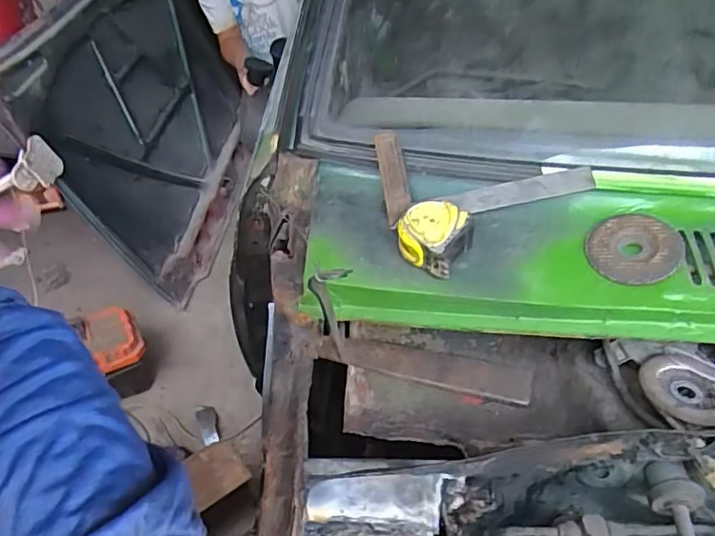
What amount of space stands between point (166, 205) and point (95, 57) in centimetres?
46.2

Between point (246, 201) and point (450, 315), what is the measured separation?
32.7 centimetres

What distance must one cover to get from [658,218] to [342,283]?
31.6 centimetres

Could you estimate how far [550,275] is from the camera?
566mm

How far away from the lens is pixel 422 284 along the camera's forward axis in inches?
22.28

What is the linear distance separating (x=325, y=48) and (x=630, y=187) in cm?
37.8

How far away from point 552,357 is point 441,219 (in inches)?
8.76

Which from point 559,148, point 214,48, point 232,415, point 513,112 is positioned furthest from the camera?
point 214,48

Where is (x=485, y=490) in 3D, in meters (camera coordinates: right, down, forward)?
(0.134, 0.236, 0.611)

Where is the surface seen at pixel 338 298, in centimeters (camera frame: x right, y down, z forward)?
(-2.0, 3.1, 58.1)

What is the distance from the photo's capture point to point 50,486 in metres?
0.260

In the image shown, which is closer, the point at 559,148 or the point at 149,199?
the point at 559,148

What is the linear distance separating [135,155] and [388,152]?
4.557 ft

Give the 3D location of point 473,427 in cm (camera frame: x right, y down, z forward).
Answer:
(12.1, 16.8, 60.9)

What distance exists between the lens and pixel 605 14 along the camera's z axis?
658 mm

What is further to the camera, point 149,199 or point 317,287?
point 149,199

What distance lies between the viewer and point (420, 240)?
0.551 m

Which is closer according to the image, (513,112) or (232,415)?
(513,112)

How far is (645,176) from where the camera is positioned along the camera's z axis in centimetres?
60.3

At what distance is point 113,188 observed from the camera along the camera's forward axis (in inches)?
66.85

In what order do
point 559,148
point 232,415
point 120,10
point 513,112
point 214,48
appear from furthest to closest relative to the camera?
1. point 214,48
2. point 120,10
3. point 232,415
4. point 513,112
5. point 559,148

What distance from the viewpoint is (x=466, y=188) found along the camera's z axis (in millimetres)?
622

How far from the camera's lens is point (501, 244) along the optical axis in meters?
0.591
